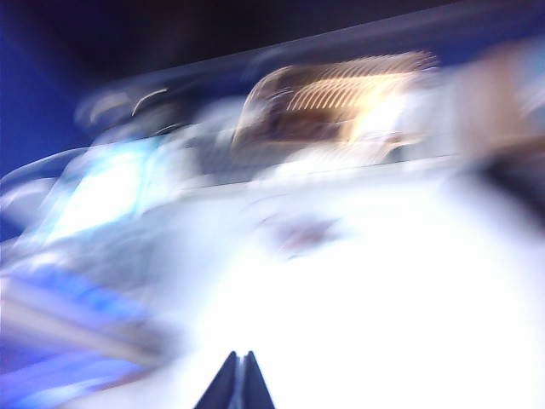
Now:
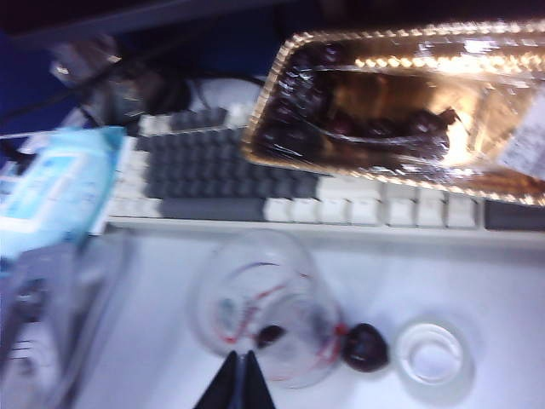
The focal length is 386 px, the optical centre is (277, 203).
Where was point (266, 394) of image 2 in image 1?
on the gripper
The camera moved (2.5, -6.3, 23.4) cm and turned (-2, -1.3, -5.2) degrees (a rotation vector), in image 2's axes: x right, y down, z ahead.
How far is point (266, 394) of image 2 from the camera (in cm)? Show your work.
In image 1: it moves with the camera, so can't triangulate
Depth ≈ 7.9 cm
